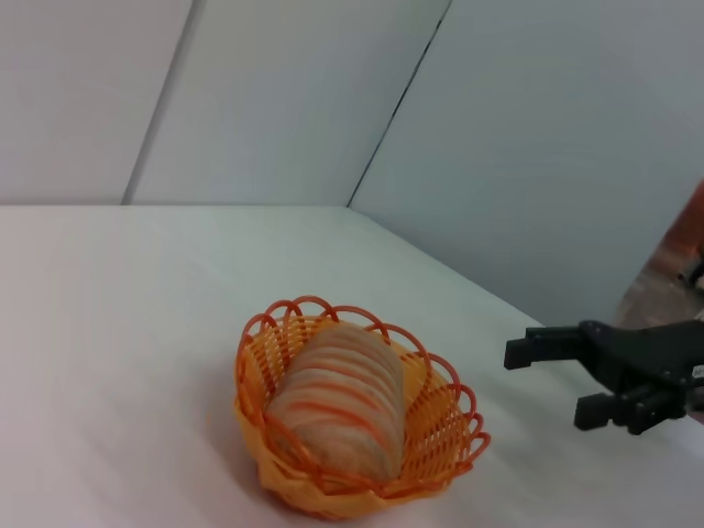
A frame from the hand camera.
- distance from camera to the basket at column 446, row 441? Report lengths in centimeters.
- Looks like 36.5 cm.
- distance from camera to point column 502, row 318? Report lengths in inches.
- About 29.5 in from the camera.
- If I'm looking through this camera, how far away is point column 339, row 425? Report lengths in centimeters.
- It's roughly 31.5 cm from the lens.
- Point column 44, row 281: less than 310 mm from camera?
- no
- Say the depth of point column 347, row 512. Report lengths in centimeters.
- The depth is 30.4 cm.
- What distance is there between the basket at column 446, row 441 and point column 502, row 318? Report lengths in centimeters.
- Around 40.4 cm.
